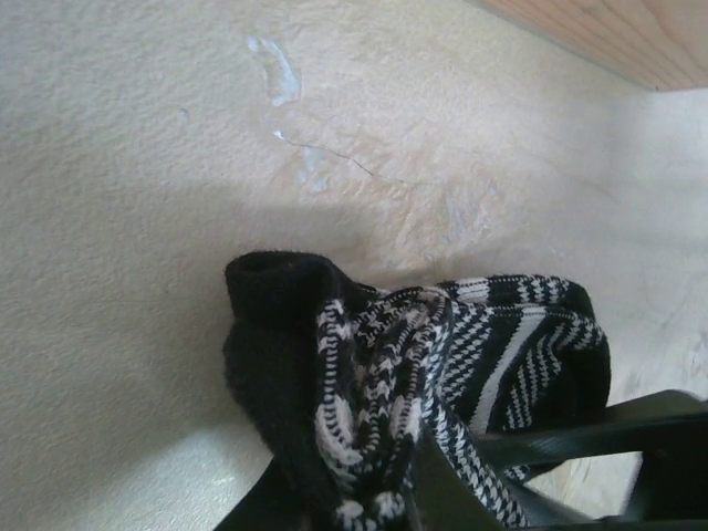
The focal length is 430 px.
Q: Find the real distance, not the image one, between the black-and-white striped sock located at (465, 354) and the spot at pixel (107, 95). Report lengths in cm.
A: 11 cm.
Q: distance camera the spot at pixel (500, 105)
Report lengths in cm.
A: 14 cm.
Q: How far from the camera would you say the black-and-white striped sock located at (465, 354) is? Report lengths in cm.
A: 13 cm.
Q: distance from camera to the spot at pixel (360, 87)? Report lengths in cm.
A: 11 cm.
